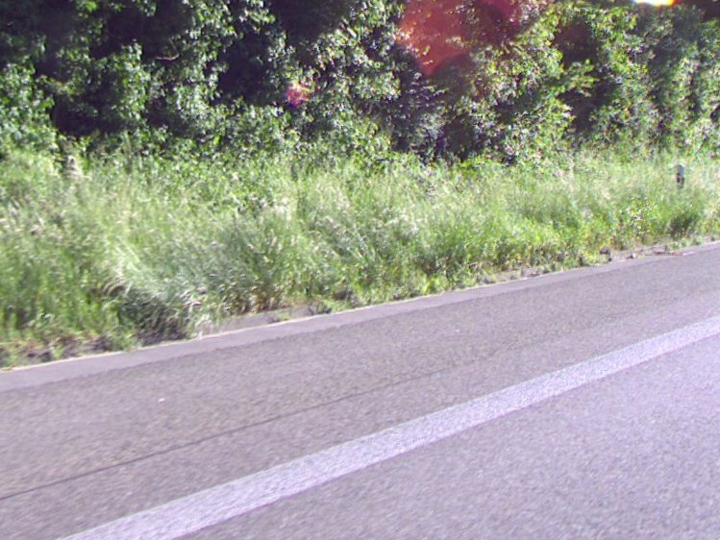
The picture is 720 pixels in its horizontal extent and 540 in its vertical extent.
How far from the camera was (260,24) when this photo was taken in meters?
15.5

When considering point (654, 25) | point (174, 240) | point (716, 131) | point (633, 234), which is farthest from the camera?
point (716, 131)

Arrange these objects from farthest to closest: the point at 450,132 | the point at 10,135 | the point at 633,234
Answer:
the point at 450,132 > the point at 633,234 > the point at 10,135

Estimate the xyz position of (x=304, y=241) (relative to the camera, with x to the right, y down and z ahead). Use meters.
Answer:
(-0.56, -0.27, 9.77)

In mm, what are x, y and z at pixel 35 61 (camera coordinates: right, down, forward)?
(-4288, -2650, 12060)

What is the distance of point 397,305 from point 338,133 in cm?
603

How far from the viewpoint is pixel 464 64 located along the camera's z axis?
19927mm

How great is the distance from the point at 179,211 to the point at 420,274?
3.09 m

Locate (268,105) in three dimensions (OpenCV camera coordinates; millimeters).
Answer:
(-1377, -2421, 14619)

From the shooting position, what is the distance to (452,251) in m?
12.3

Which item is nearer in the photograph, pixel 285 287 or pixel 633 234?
pixel 285 287

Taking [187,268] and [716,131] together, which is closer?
[187,268]

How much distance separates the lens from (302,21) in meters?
16.2

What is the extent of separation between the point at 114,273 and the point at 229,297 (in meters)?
1.31

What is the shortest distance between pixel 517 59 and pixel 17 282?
55.8 feet

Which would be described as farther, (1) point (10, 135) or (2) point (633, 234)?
(2) point (633, 234)

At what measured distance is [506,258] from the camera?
43.9 ft

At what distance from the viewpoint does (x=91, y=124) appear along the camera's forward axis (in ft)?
42.6

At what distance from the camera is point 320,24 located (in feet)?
52.8

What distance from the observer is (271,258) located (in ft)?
30.5

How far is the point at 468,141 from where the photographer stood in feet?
69.0

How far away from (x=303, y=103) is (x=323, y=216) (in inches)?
216

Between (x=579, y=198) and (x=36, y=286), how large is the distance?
1052 centimetres
